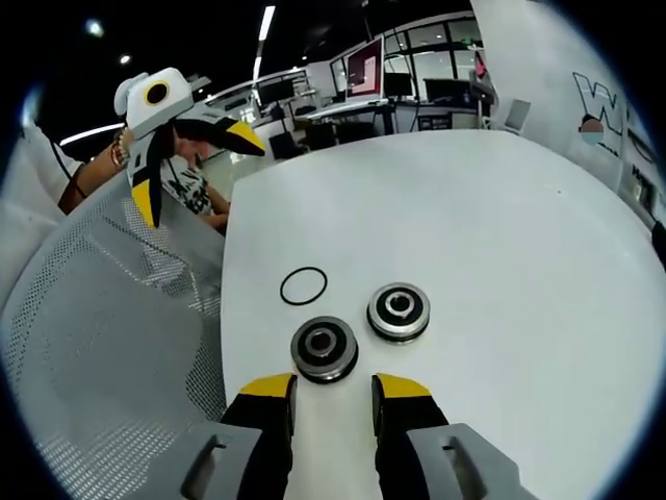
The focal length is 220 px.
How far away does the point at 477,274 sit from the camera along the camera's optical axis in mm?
165

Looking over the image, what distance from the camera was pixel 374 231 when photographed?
0.233 metres

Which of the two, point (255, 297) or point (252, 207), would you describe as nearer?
point (255, 297)

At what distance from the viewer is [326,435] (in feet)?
0.338

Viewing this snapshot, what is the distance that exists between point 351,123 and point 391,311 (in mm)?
2756

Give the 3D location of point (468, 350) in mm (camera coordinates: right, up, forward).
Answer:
(91, -57, 123)

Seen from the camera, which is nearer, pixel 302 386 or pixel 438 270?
pixel 302 386

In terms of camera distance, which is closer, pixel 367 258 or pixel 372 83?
pixel 367 258

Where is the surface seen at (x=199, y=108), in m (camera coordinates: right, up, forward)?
(-0.149, 0.174, 0.161)

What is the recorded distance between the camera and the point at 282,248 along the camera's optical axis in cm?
24.2

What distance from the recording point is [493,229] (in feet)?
0.660

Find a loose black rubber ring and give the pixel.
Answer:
[303,284]

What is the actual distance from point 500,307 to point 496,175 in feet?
1.021

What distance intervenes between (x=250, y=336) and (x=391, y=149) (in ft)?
1.610

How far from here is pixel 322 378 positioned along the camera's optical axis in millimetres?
121

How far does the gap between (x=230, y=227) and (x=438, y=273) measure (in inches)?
11.54

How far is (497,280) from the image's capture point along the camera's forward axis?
0.155 meters

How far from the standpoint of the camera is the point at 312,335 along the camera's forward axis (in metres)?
0.134
